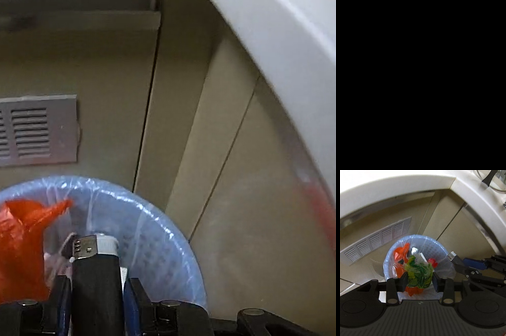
From the viewpoint of this photo, the black lighter @ (96,301) is 133 millimetres away.
When point (0,73) and point (134,291) are compared by camera distance, the farther is point (0,73).
When point (1,180) and point (319,85) are compared by camera distance, the farther is point (1,180).
In camera coordinates, point (196,136) has a depth of 336 millimetres.
The distance separating point (319,85) and the black lighter @ (96,301) is roughly 115 millimetres.
